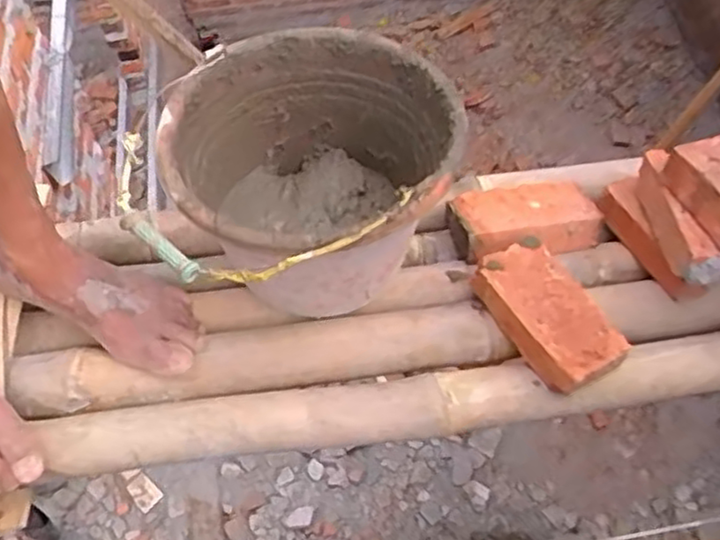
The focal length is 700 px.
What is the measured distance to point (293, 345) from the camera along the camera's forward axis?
730 mm

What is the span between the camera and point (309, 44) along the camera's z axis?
73.7 cm

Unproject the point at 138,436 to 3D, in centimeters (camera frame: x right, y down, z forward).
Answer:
(-21.5, 16.2, 68.4)

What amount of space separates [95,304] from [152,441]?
5.70 inches

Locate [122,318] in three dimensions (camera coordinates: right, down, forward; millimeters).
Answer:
(-239, 48, 707)

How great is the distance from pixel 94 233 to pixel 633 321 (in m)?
0.65

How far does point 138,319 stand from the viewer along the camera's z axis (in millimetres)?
714

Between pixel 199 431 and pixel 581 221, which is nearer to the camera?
pixel 199 431

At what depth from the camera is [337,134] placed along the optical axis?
0.82 meters

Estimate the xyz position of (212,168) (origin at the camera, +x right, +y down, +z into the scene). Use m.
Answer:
(-0.155, -0.106, 0.741)

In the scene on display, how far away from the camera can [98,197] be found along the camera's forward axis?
1.99m

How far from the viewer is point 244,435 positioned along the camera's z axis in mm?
670

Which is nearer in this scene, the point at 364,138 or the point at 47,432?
the point at 47,432

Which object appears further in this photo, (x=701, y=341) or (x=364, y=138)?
(x=364, y=138)

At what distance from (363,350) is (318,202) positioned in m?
0.17

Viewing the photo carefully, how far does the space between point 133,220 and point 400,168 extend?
1.034 feet

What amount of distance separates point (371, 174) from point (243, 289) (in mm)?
195

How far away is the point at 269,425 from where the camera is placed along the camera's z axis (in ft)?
2.20

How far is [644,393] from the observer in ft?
2.24

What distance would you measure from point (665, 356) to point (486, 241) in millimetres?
223

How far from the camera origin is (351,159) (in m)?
0.81
